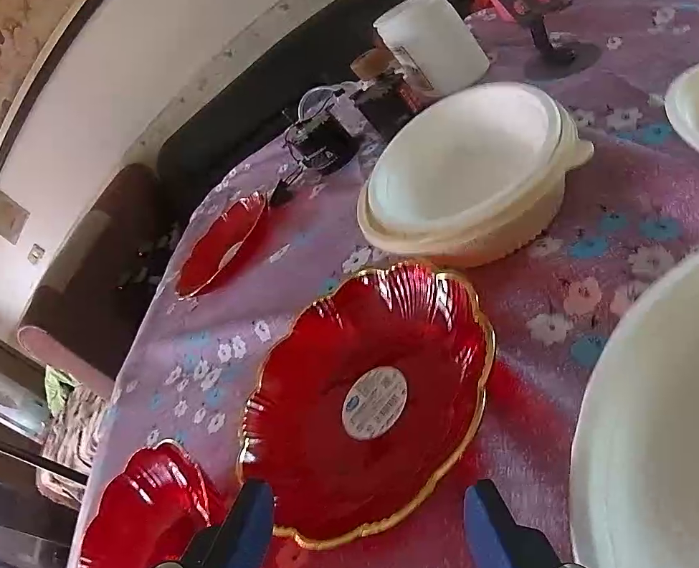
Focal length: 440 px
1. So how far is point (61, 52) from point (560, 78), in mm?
approx. 2062 mm
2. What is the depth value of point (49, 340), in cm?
approx. 122.1 cm
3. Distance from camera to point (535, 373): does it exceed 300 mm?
no
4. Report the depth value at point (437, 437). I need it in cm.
approx. 19.3 cm
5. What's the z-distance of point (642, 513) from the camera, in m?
approx. 0.096 m
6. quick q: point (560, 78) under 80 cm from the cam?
yes
